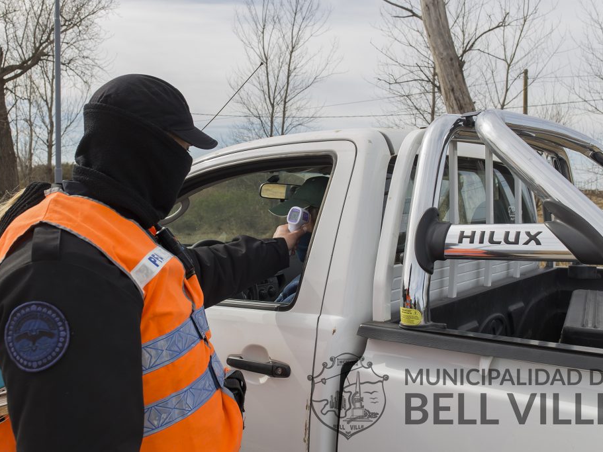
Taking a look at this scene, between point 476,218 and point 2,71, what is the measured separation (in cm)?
1789

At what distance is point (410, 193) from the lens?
2145 millimetres

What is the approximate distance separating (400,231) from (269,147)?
0.68 meters

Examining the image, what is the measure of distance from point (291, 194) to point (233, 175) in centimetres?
35

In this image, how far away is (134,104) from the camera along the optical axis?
1252mm

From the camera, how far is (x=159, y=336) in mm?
1158

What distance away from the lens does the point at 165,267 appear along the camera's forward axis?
3.94 feet

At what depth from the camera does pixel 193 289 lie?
1339mm

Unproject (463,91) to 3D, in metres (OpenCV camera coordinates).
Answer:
(2.30, -1.91, 7.68)

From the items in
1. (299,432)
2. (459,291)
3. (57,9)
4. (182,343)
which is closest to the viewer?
(182,343)

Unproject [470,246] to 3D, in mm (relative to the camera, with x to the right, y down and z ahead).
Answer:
(442, 54, 1412)

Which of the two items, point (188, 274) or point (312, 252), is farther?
point (312, 252)

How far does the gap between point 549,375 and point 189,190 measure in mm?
1749

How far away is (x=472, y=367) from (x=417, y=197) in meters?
0.52

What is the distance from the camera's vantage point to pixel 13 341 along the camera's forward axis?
99cm

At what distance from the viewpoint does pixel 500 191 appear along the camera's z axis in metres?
2.95

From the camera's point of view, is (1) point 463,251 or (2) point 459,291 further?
(2) point 459,291

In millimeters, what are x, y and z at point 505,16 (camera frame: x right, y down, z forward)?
(4383, -4499, 11668)

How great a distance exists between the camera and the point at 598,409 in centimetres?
132

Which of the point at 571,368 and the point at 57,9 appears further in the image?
the point at 57,9

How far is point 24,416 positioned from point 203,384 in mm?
407

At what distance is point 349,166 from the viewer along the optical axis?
1.95m

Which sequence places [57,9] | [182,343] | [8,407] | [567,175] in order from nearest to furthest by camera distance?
1. [8,407]
2. [182,343]
3. [567,175]
4. [57,9]
